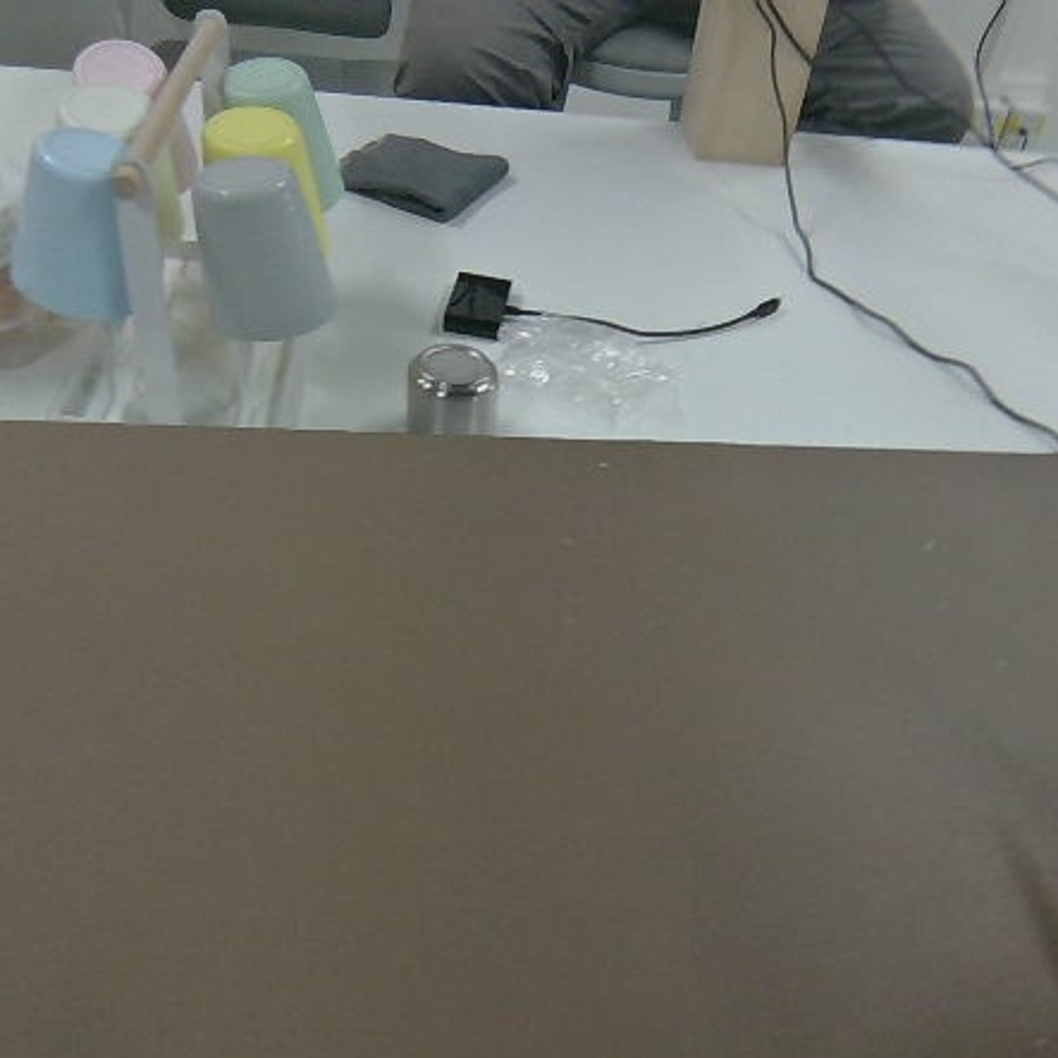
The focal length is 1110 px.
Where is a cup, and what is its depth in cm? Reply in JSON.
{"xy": [263, 263], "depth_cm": 66.9}
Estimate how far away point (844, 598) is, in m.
0.509
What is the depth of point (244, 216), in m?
0.650
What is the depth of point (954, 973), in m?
0.379
